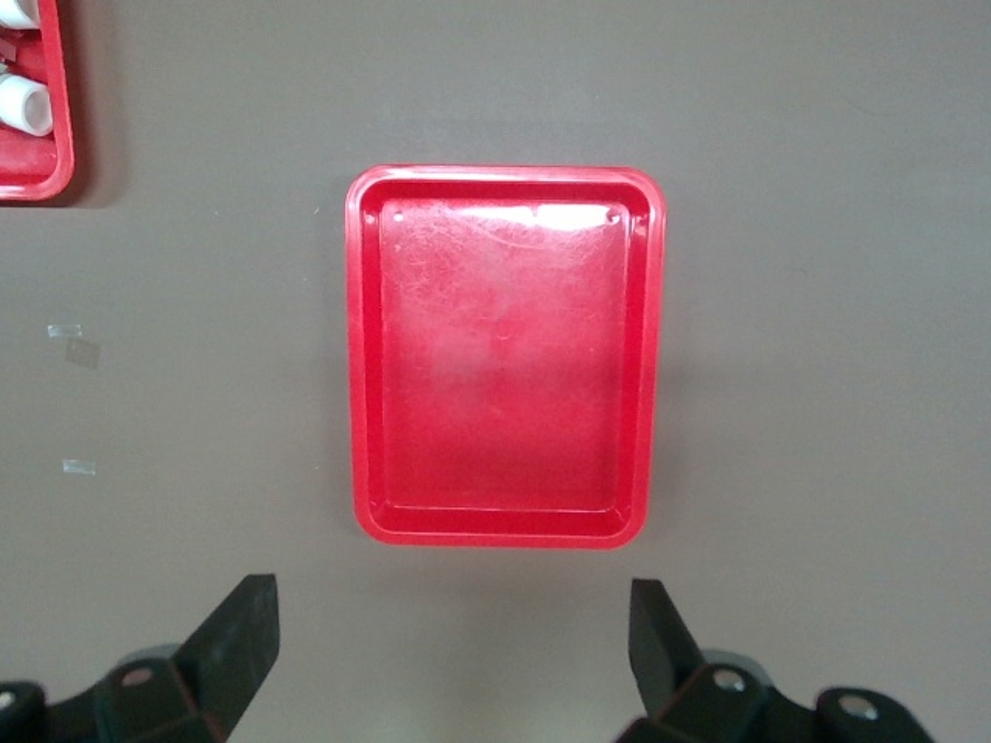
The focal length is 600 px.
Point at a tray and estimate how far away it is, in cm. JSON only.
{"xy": [504, 285], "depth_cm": 52.8}
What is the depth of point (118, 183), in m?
0.521
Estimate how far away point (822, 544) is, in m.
0.565
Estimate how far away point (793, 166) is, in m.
0.504
